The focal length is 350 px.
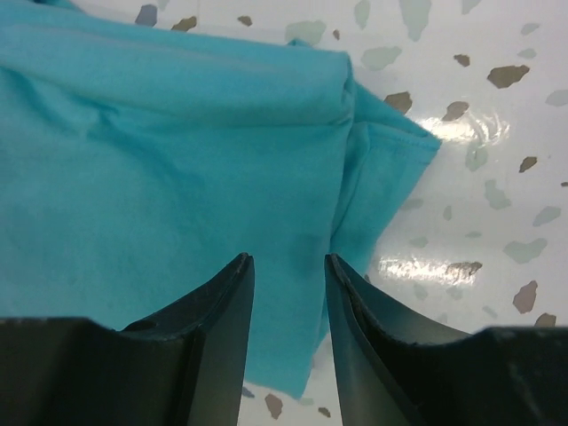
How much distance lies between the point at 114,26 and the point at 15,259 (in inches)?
5.57

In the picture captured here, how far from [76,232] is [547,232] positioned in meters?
0.262

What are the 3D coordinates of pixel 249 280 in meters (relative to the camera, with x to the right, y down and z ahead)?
(-0.015, 0.023, 0.130)

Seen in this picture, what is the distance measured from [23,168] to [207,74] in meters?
0.123

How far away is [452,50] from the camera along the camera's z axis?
0.179 meters

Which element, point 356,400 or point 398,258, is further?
point 398,258

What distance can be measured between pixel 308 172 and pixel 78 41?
12.5 centimetres

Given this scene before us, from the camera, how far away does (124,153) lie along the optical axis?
185 mm

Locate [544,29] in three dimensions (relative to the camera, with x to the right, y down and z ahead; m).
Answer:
(0.126, -0.094, 0.171)

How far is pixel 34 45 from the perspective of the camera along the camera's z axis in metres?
0.163

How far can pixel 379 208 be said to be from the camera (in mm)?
183

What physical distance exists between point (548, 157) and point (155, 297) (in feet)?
0.739

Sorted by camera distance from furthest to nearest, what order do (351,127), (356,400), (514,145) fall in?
(514,145)
(351,127)
(356,400)

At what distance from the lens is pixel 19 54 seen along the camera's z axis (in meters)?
0.164

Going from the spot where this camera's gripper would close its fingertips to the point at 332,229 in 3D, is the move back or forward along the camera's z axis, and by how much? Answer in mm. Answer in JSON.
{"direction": "forward", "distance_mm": 38}

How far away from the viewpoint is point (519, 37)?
17.3cm

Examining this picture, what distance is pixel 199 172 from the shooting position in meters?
0.189

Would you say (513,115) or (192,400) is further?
(513,115)

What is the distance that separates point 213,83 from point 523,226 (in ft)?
0.593

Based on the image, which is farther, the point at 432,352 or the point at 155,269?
the point at 155,269

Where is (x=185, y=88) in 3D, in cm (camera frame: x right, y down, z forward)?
(-4.7, -5.7, 15.3)

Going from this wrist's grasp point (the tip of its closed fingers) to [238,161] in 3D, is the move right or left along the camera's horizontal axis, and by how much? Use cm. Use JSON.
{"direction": "left", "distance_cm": 2.7}

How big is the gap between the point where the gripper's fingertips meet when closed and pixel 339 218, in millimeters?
50

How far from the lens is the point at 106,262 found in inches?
7.56

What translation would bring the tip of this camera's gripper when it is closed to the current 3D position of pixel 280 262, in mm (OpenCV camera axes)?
(-5, 6, 39)

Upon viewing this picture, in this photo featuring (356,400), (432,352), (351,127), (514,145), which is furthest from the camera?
(514,145)

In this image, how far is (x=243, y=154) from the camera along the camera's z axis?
184 mm
